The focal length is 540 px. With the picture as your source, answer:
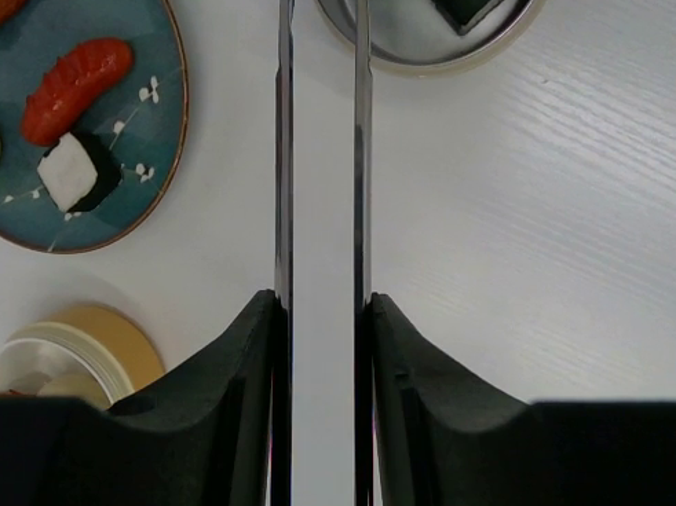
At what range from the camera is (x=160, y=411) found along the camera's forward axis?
0.07 m

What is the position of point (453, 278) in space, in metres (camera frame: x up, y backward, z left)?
(-0.015, -0.320, -0.069)

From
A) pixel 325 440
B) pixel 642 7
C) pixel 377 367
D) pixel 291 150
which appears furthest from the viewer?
pixel 325 440

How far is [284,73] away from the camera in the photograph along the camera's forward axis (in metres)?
0.30

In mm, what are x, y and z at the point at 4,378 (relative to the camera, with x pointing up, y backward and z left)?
(-88, -373, 232)

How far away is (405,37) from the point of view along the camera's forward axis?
0.931ft

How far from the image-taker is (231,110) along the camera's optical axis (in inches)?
12.78

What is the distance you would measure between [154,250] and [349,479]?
0.21 m

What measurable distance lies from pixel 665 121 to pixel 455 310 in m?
0.15

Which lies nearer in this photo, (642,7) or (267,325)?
(267,325)

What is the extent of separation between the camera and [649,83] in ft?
0.87

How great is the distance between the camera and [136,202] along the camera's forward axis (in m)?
0.33

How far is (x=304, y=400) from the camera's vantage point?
371 millimetres

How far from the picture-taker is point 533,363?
32.3 cm

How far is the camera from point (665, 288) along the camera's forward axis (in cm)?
29.2

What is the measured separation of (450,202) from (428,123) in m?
0.05

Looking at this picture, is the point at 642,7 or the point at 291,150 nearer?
the point at 642,7

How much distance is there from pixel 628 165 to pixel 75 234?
33.4 centimetres

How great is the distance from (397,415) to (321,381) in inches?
11.39

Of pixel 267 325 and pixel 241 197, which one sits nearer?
pixel 267 325

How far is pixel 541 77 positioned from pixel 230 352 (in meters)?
0.24

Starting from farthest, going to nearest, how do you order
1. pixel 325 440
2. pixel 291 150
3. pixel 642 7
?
pixel 325 440 → pixel 291 150 → pixel 642 7

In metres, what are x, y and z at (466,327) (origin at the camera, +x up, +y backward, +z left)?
(-0.045, -0.327, -0.078)
